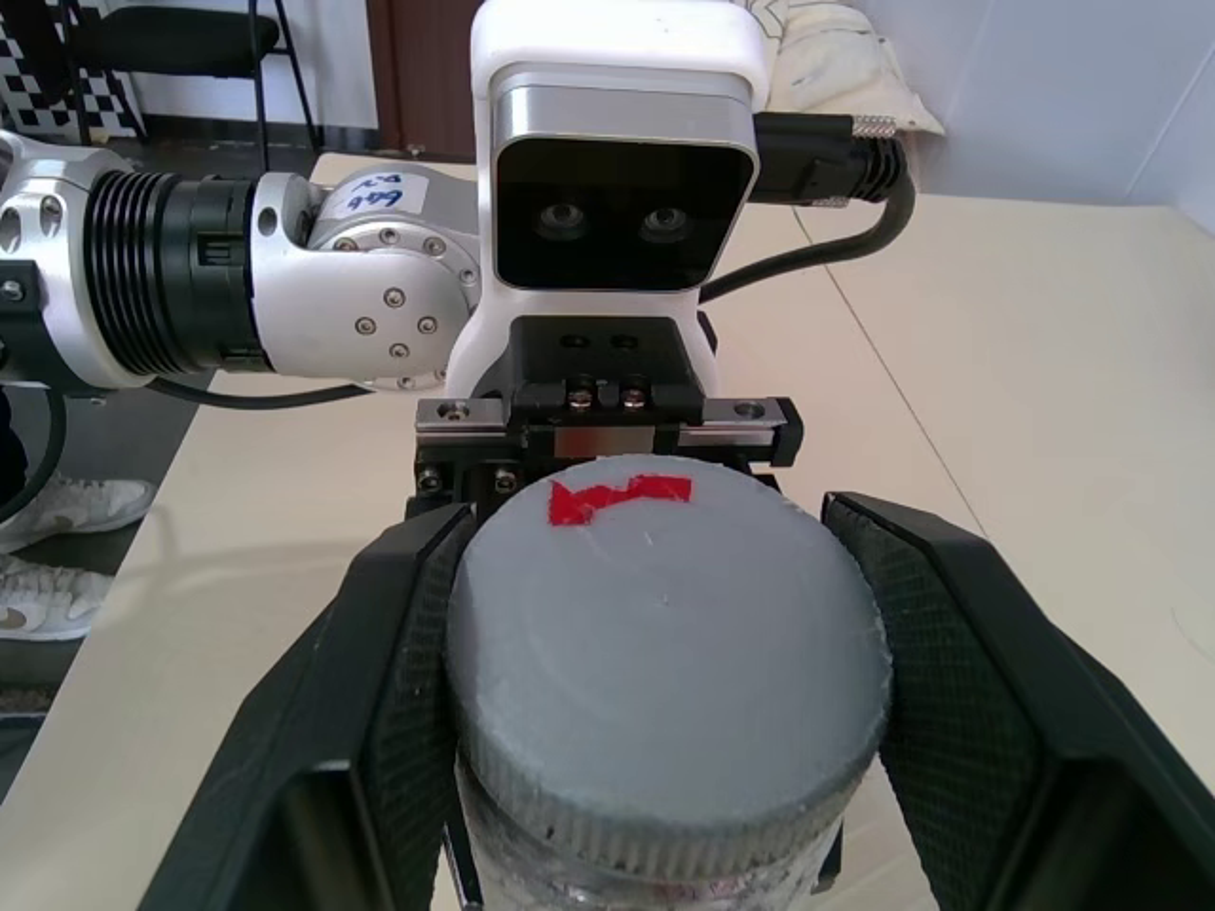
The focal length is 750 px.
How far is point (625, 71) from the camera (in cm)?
10.7
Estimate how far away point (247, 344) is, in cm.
20.6
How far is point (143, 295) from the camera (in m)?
0.194
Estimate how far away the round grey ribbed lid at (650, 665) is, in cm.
7.6
